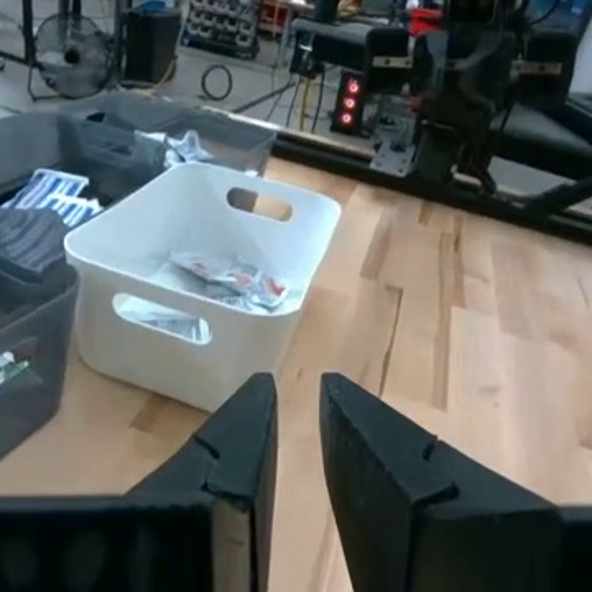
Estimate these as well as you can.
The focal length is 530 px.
Prompt: In which direction, left or right, would the white bin near 175,216 need to slide to be horizontally centred in this wrist-camera image?
Response: right

Prompt: Is the white bin near 175,216 less than 30 cm in width? Answer yes or no.
Response: yes

